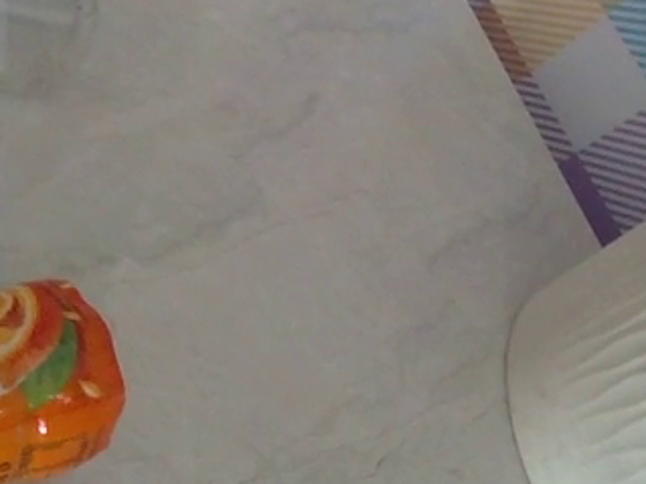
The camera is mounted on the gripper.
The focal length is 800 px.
Comparing the spot at (351, 177) and the spot at (505, 231), the smaller distance from the camera belongs to the spot at (351, 177).
The range from the camera to the spot at (600, 276) is 17.9 in.
Depth-wise, of the spot at (495, 73) and the spot at (256, 154), the nearer is the spot at (256, 154).
From the lens, the spot at (351, 110) is about 20.0 in away.
The distance of the spot at (505, 231) from the spot at (351, 177) is about 5.3 in.
The image puts the spot at (436, 395) at a depth of 17.1 in.
distance from the spot at (256, 154) to the spot at (600, 276) is roughly 8.1 in
